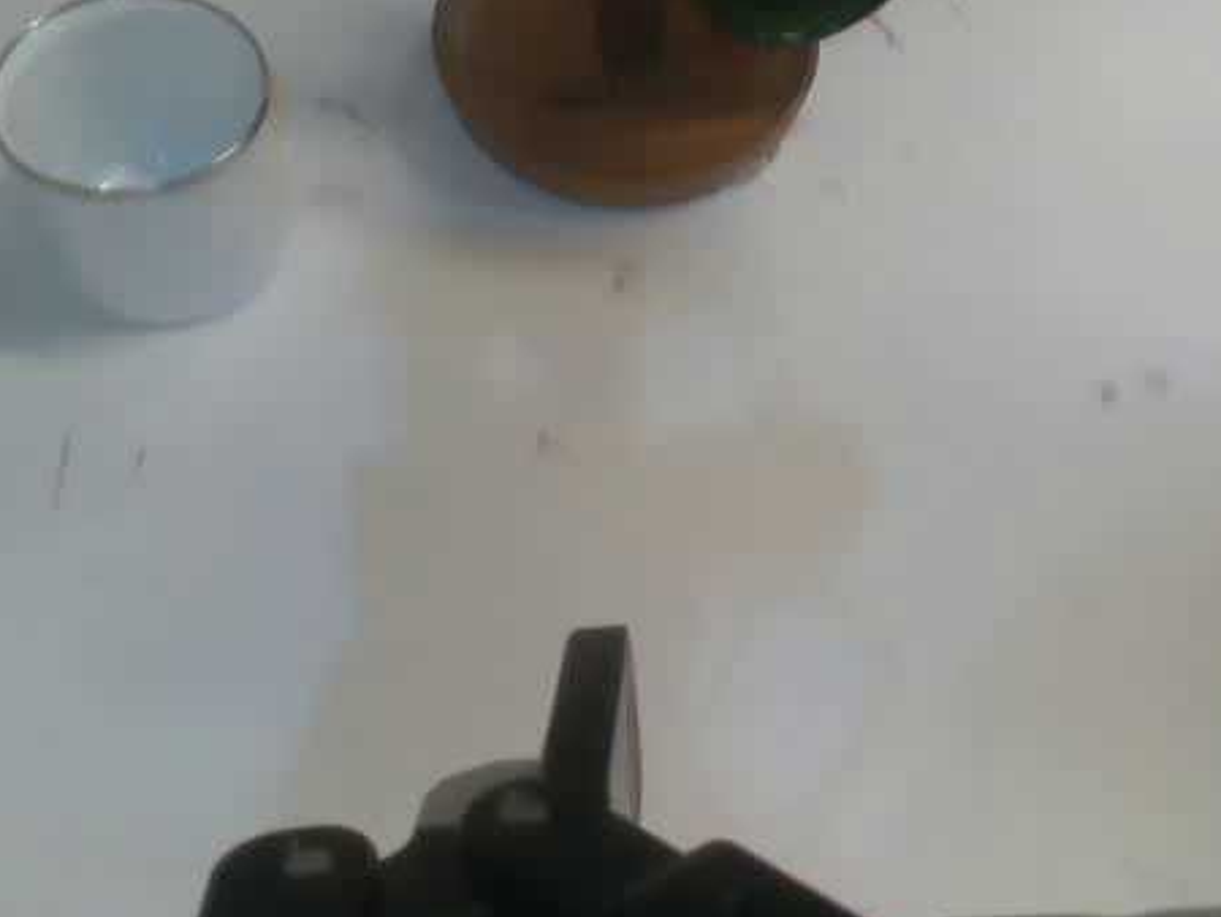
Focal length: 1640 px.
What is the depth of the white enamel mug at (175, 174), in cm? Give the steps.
Actual size ≈ 11.2 cm
Endpoints: (73, 4), (250, 297)
Size in the image = √((250 − 73)² + (297 − 4)²) = 342 px
Depth = focal length × actual size / size in the image = 1640 × 11.2 / 342 = 53.7 cm
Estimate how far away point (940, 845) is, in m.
0.499
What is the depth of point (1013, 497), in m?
0.563
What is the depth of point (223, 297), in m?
0.573
